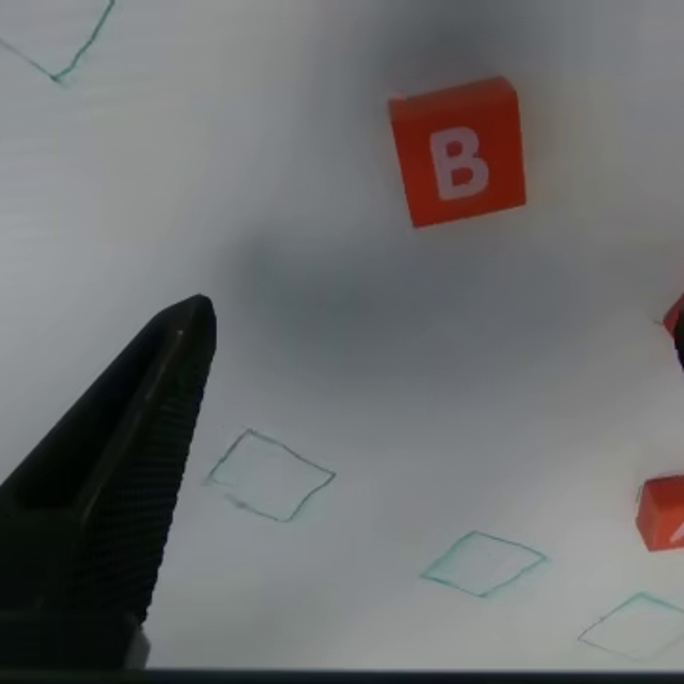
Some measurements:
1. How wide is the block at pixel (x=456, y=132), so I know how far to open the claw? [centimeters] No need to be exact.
approximately 3cm
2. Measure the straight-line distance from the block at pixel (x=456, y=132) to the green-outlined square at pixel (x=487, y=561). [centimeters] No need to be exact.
approximately 20cm
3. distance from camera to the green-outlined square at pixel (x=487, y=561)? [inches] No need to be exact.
approximately 11in
